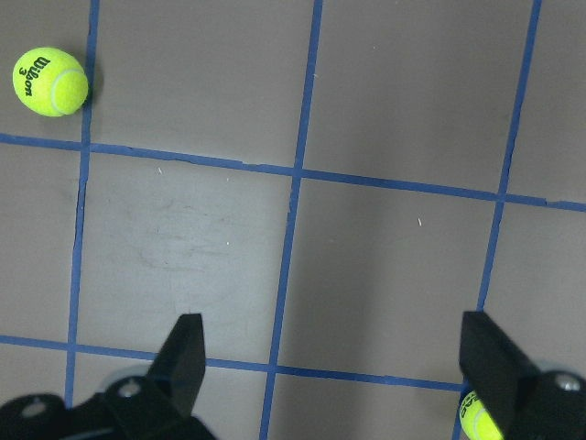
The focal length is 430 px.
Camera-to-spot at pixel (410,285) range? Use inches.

19.8

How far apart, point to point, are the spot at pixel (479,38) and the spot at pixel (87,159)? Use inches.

18.0

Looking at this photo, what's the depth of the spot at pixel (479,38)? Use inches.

18.7

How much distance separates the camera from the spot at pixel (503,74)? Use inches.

18.9

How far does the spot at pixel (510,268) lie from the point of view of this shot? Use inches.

19.9

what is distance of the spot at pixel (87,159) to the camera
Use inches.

18.7

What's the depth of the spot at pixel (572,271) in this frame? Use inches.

20.1

